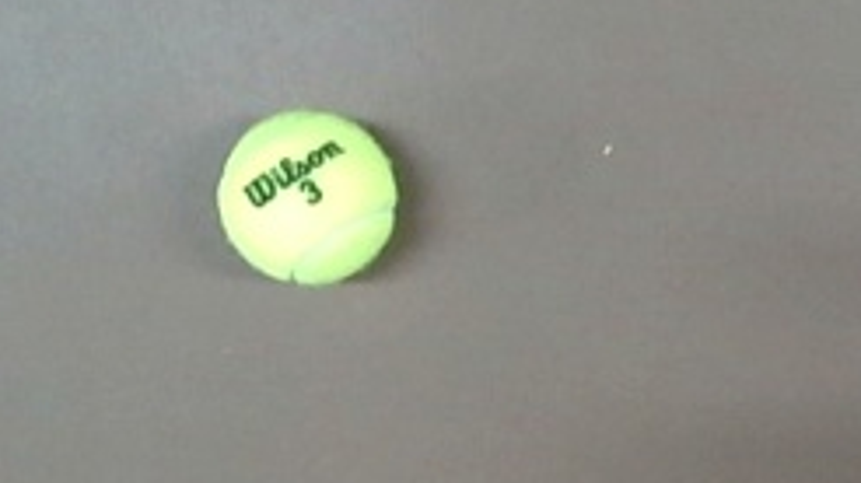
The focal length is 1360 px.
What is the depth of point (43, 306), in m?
0.57
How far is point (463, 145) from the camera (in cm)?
57.4
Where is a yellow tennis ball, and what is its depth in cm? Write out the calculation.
Position in the image: (306, 201)
Opposite edges: (218, 199), (393, 199)
Size in the image = 393 - 218 = 175 px
Physical size ≈ 6.7 cm
Distance from the camera = focal length * physical size / size in the image = 1360 * 6.7 / 175 = 52.1 cm
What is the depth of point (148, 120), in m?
0.57
